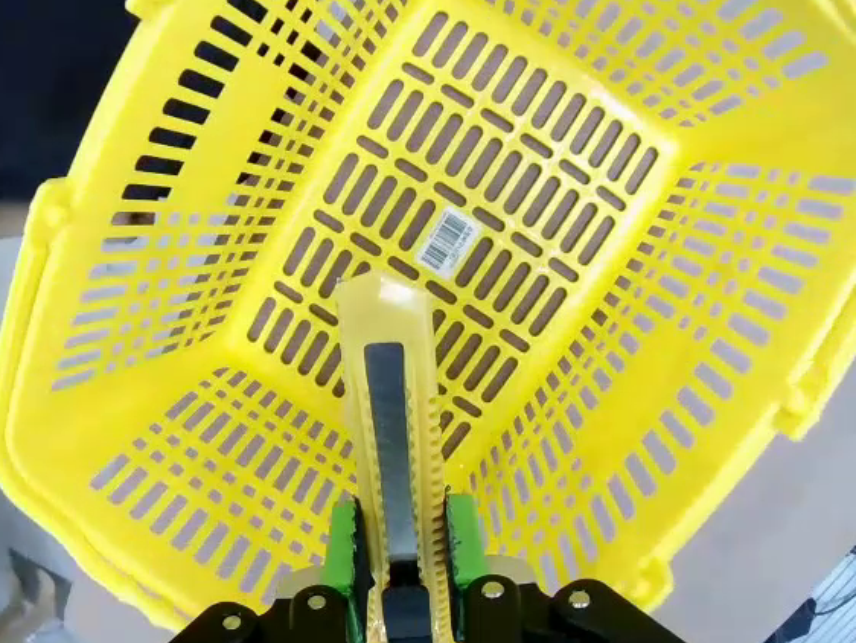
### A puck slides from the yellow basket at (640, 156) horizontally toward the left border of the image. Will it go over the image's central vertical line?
yes

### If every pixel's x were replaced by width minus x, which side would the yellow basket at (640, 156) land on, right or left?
left

